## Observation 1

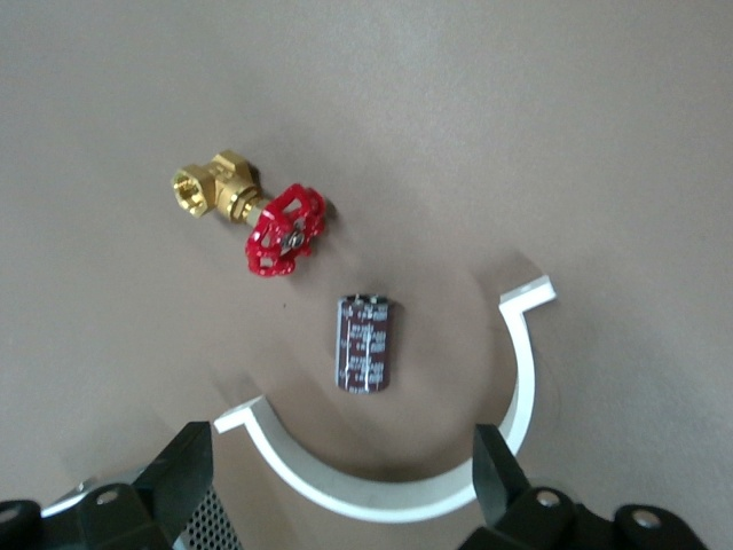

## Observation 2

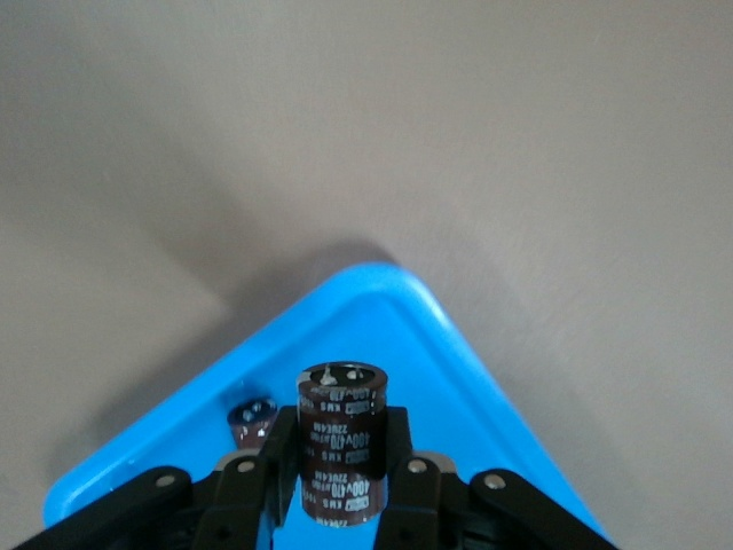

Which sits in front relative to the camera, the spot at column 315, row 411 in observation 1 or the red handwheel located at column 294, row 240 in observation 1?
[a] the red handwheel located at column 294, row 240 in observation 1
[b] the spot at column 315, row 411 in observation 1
a
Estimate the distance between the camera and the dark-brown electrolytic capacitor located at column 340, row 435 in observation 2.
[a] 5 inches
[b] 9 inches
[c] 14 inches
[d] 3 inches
a
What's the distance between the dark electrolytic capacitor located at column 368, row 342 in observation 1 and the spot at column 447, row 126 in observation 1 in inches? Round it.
5 inches
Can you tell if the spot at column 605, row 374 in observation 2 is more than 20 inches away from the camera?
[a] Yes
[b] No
b
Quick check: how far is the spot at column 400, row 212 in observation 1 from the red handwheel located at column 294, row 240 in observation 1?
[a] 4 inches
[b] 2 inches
b
